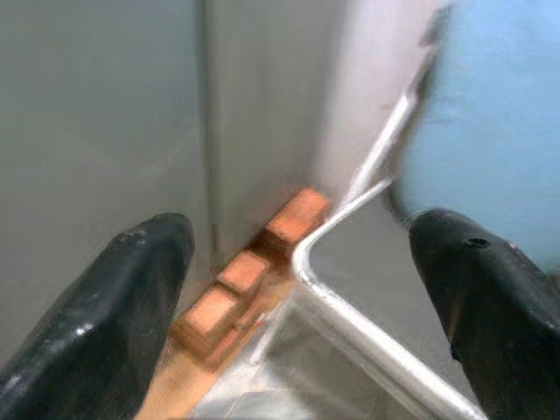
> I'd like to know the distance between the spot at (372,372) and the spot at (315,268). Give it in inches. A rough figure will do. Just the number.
7
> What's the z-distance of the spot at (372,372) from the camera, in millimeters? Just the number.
511
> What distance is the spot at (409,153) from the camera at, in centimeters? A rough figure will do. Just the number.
58
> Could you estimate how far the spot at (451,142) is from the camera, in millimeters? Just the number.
536
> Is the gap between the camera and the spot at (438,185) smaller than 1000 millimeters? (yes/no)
yes
